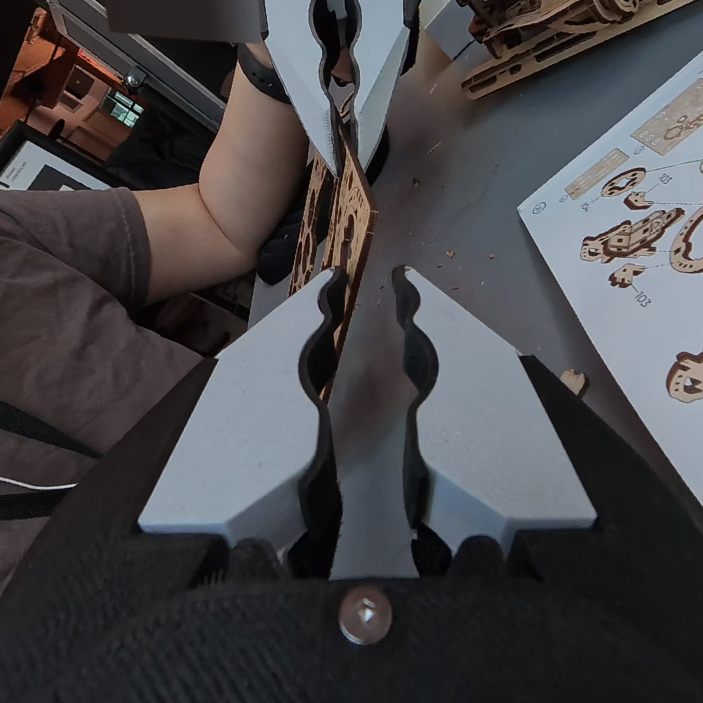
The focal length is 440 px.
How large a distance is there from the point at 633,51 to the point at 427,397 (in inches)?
8.02

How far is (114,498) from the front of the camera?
0.235 feet

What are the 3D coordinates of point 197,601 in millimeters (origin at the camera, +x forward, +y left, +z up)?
(56, 18, -28)

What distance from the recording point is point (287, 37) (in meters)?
0.175

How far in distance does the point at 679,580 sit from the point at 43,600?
81 millimetres

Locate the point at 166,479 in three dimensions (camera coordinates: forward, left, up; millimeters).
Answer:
(74, 29, -19)

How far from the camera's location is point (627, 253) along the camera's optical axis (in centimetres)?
13.4

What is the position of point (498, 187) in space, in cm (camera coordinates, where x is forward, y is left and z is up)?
(21.7, -7.7, 8.6)

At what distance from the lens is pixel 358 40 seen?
174 millimetres

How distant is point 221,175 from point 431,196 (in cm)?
22.4

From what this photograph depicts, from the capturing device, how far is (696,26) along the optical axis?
15.7 cm

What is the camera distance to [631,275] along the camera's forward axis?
128mm

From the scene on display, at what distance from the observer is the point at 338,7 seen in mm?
203

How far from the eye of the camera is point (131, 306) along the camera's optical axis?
431mm

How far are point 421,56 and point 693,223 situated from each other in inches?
13.99

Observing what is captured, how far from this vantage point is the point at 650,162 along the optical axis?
144 mm
